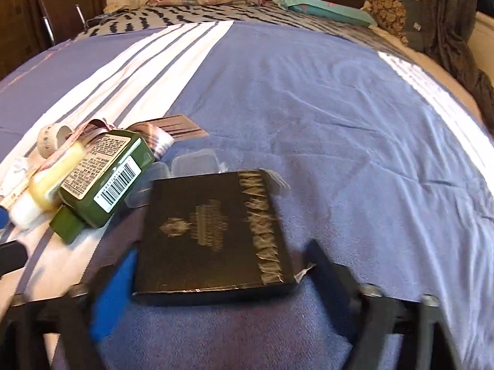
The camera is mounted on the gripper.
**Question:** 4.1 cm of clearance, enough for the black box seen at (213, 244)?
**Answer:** No.

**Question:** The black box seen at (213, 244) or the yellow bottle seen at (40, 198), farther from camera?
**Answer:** yellow bottle

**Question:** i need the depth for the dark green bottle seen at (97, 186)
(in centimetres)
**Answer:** 12.0

